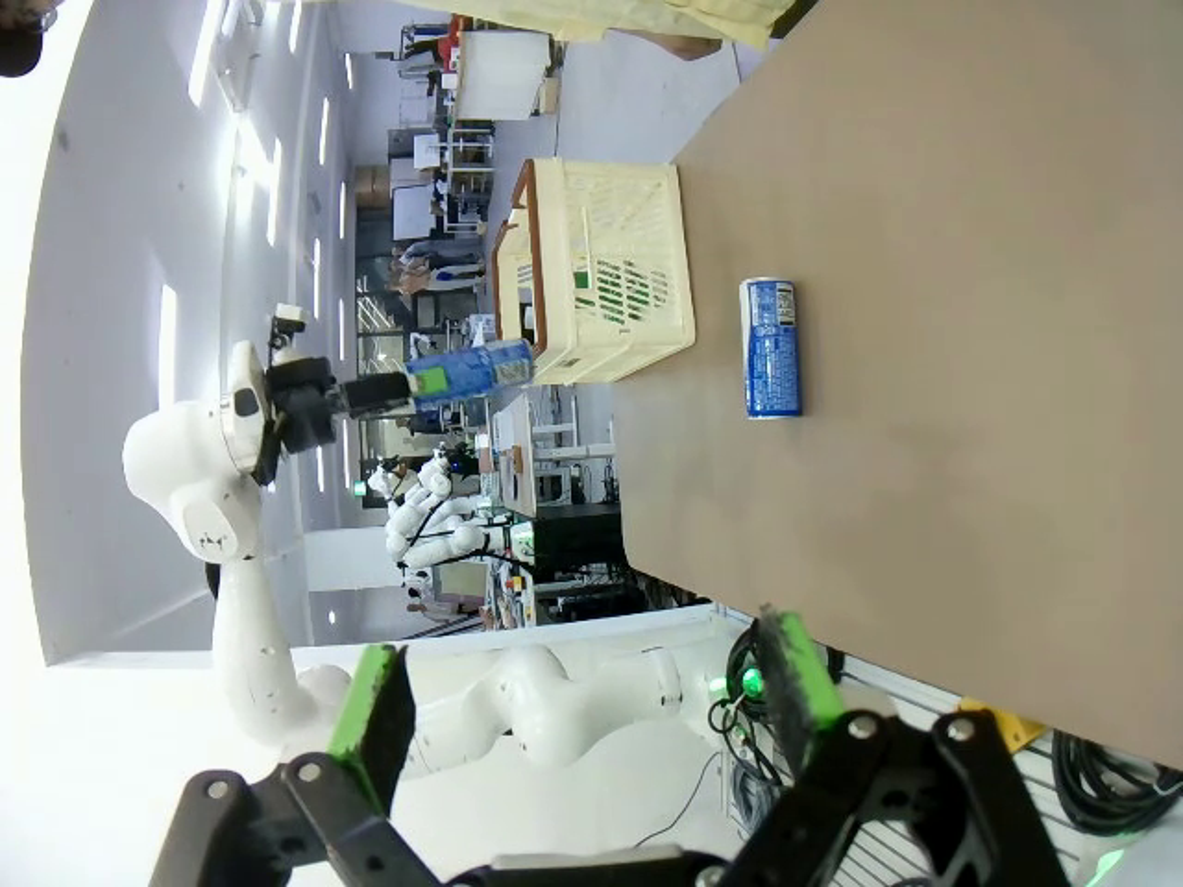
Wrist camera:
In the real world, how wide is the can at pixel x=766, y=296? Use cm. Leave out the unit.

5.1

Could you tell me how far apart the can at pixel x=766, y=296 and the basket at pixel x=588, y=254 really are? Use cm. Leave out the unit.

27.9

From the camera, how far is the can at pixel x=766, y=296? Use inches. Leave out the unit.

23.3

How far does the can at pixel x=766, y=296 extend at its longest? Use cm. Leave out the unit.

13.1

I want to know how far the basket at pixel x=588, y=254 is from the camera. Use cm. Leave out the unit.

79.3

